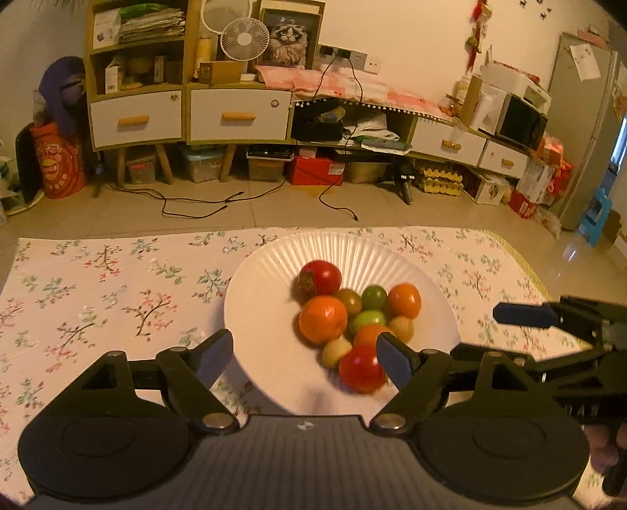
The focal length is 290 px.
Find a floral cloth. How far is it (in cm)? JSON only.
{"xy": [75, 301], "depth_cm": 23.7}
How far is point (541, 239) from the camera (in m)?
1.342
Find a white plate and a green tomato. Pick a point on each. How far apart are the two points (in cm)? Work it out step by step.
White plate: at (262, 310), depth ~ 24.5 cm
Green tomato: at (375, 296), depth ~ 26.8 cm
Difference across the image ~ 10.3 cm
Depth difference = 26.8 - 24.5 = 2.3 cm
Distance = sqrt(difference across the image**2 + depth difference**2) = sqrt(10.3**2 + 2.3**2) = 10.6 cm
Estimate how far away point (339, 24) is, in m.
0.943
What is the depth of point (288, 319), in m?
0.258
